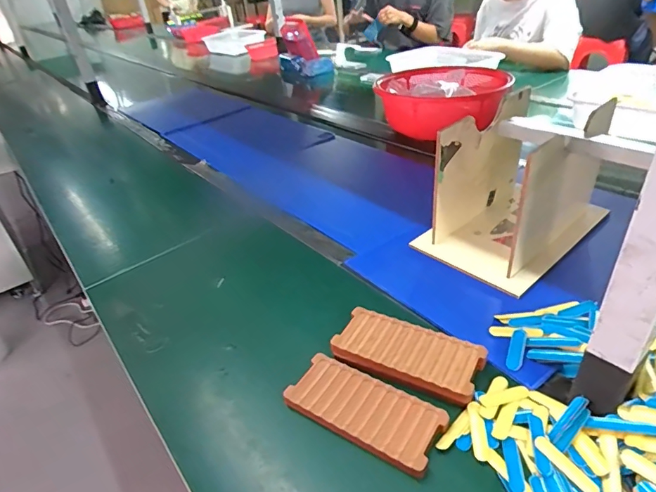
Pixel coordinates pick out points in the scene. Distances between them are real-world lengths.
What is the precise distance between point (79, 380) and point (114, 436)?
0.250 meters

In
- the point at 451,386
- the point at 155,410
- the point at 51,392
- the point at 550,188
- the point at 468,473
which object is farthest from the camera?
the point at 51,392

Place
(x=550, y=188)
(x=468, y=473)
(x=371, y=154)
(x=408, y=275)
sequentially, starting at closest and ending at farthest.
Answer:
(x=468, y=473) → (x=550, y=188) → (x=408, y=275) → (x=371, y=154)

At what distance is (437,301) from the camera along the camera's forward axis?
63.9cm

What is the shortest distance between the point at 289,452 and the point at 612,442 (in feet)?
1.038

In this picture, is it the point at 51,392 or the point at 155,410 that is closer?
the point at 155,410

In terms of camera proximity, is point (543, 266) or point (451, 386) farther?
point (543, 266)

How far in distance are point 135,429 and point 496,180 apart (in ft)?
5.220

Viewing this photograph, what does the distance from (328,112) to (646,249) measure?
1.157 m

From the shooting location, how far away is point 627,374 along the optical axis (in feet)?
1.310

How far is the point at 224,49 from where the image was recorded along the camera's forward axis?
2253 mm

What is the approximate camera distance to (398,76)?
4.200 feet

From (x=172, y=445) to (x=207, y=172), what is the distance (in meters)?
0.778

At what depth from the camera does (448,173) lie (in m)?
0.690

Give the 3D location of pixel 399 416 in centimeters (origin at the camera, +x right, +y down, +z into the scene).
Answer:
(7.8, 18.5, 47.6)

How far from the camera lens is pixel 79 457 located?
5.308 ft

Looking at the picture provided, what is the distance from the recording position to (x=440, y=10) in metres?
2.103

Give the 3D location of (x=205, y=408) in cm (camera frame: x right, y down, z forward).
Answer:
(-14.7, 19.6, 52.7)

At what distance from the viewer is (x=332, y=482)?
1.429ft

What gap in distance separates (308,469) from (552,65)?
1.694m

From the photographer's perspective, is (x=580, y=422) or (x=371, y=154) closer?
(x=580, y=422)

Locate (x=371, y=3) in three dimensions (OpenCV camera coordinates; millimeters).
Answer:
(222, -1232, 2222)

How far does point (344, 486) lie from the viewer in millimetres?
432
